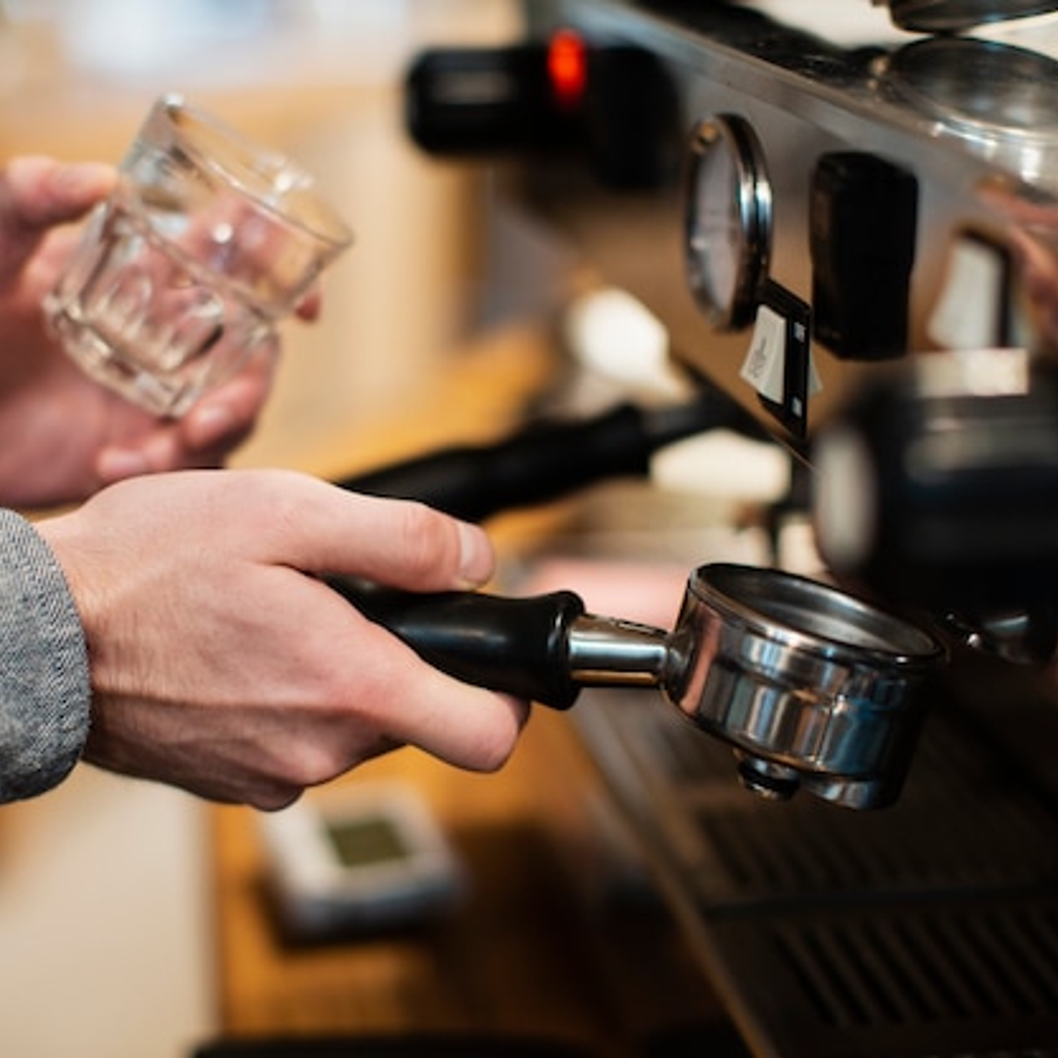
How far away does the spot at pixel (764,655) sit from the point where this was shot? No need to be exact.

26 in.

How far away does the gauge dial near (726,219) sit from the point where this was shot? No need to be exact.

29 in.

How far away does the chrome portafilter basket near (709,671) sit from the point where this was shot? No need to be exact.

26 in.

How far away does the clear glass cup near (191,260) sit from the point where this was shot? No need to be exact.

35 in.

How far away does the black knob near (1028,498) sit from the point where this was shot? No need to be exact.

23 in.

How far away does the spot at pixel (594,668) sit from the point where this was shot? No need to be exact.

27 in.

